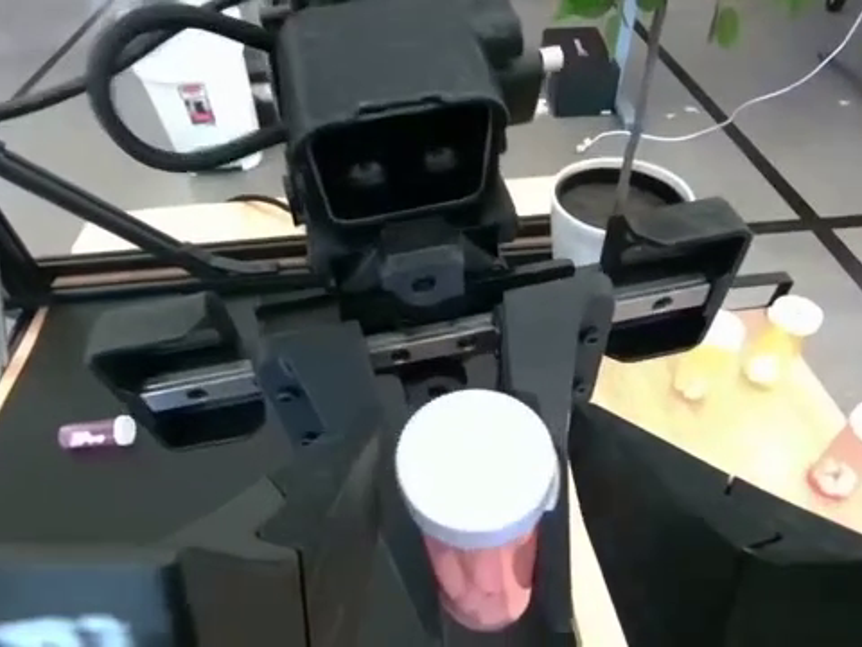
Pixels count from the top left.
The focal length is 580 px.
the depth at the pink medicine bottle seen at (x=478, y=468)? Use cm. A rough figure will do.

10 centimeters

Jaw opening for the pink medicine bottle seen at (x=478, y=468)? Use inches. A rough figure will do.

1 inch

